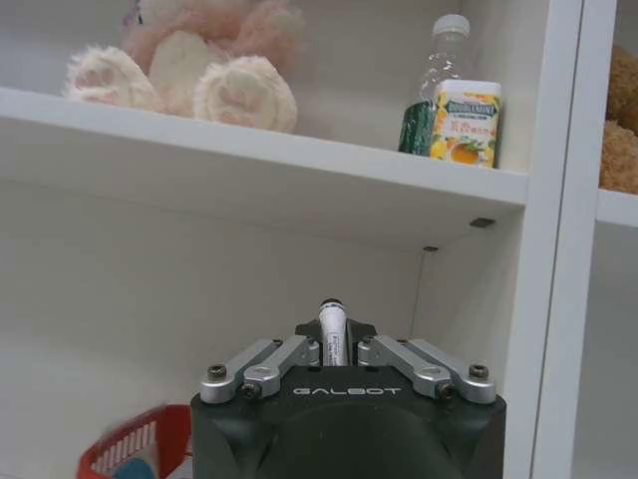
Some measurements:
Q1. So how far away from us is the surface at [287, 100] in this picture?
[a] 36.9 inches
[b] 10.8 inches
[c] 20.0 inches
A1. b

Q2. What's the distance from my viewpoint to the surface at [376, 196]?
[a] 5.2 inches
[b] 9.8 inches
[c] 2.8 inches
[d] 1.5 inches
A2. b

Q3. please estimate depth for the surface at [193, 278]
[a] 17.8 inches
[b] 9.0 inches
A3. a

